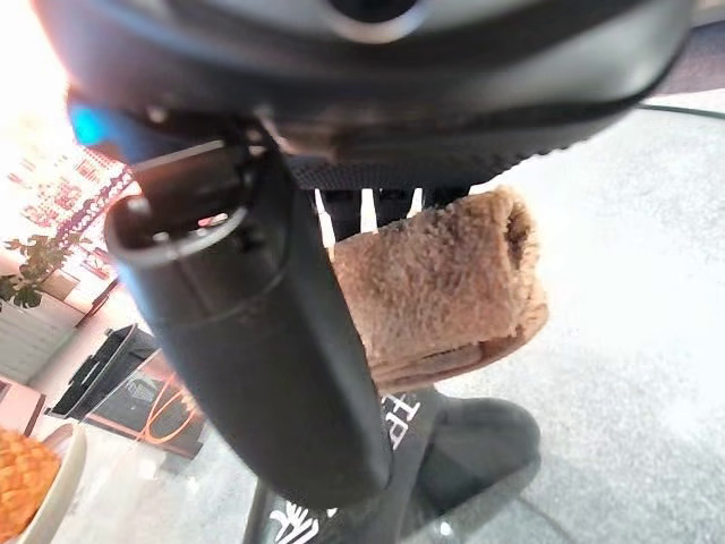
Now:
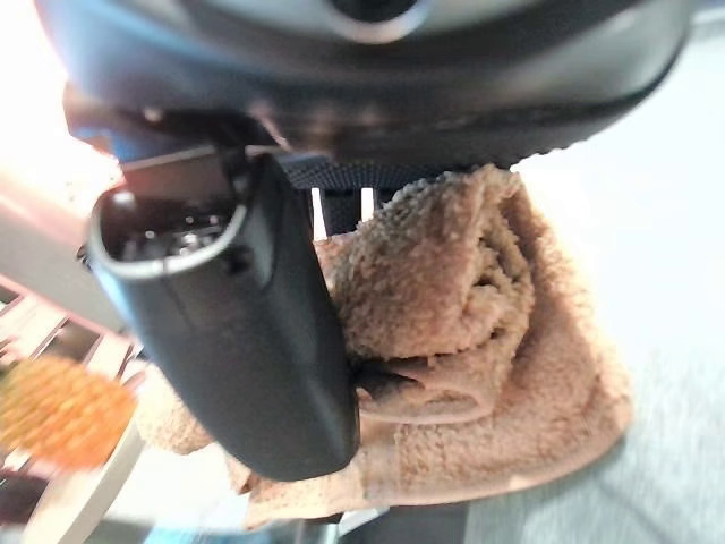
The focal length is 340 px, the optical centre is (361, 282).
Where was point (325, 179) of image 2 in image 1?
on the gripper
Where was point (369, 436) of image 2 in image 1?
hidden
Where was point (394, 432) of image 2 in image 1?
hidden
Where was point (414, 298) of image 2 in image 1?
moved
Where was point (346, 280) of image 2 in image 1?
moved
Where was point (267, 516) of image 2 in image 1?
out of view
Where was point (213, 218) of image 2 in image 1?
moved
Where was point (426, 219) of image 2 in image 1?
moved
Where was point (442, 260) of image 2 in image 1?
moved
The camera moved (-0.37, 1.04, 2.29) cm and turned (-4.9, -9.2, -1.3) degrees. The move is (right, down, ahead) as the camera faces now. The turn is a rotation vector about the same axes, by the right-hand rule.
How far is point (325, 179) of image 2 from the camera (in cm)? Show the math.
In image 1: it moves with the camera, so can't triangulate
Depth by eye ≈ 7.5 cm
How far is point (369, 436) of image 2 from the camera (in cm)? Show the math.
In image 1: hidden, so can't triangulate
Depth by eye ≈ 11.0 cm
